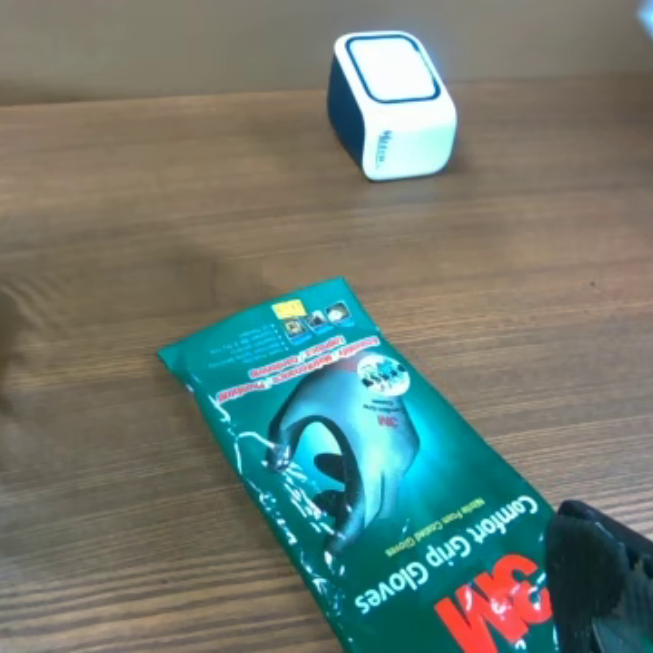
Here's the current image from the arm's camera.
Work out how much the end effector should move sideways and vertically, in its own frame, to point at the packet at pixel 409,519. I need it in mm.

79 millimeters to the right, 138 millimeters down

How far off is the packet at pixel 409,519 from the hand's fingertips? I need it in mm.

216 millimeters

